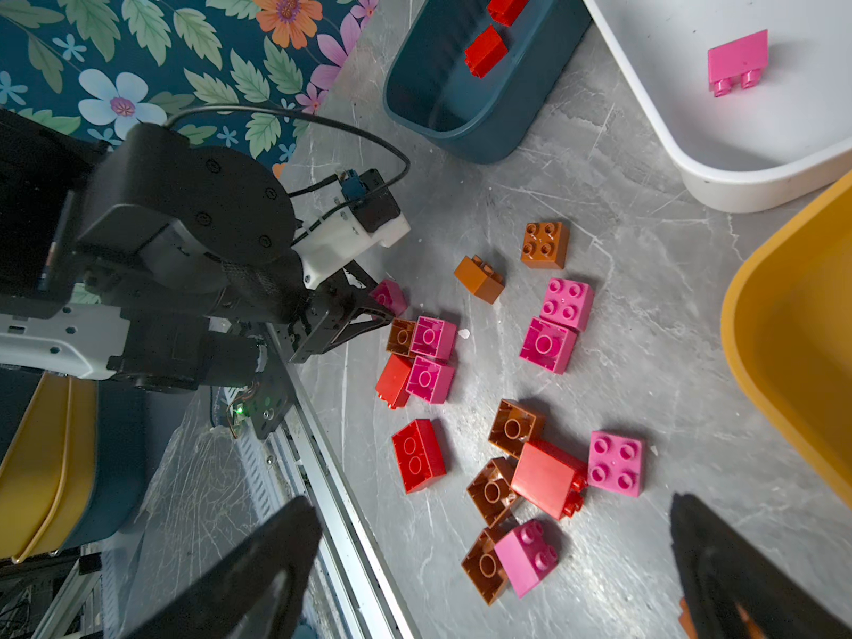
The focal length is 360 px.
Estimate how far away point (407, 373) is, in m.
0.337
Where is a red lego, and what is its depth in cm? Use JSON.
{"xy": [419, 456], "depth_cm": 30.4}
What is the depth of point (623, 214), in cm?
28.2
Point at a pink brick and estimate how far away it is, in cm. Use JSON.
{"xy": [614, 453], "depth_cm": 22.8}
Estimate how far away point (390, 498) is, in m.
0.334
